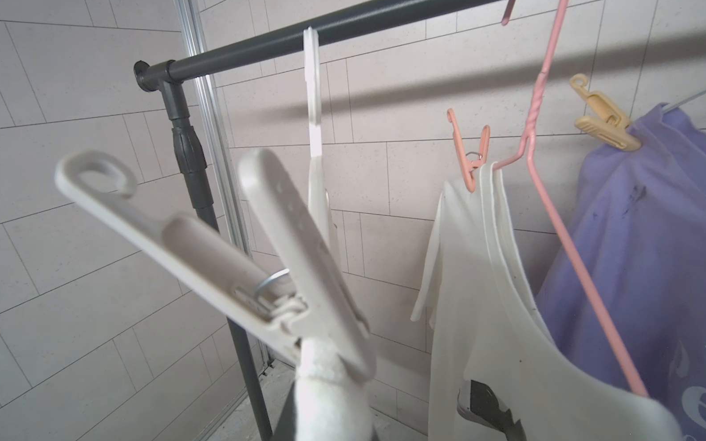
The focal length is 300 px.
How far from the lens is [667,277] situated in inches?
10.36

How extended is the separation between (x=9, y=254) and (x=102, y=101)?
0.899 feet

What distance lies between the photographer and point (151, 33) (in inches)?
21.19

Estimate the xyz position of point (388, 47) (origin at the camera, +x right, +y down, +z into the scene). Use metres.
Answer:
(0.047, -0.225, 0.424)

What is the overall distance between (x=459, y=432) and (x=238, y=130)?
623 mm

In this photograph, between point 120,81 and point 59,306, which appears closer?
point 59,306

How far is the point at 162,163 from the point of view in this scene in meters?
0.584

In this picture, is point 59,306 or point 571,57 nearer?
point 571,57

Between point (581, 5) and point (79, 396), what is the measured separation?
35.72 inches

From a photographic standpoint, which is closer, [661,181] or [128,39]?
[661,181]

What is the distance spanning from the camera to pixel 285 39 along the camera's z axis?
0.772ft

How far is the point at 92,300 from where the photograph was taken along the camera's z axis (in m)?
0.502

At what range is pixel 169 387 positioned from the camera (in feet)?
2.118

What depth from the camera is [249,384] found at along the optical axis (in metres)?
0.473

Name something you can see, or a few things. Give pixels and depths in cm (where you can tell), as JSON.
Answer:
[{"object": "white hanger", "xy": [311, 123]}, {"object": "pale grey clothespin", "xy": [277, 289]}, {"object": "rail", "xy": [369, 17], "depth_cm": 20.5}]

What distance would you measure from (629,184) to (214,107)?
67.9cm

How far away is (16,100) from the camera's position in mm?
397

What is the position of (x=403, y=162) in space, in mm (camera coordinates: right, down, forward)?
(76, -84, 477)
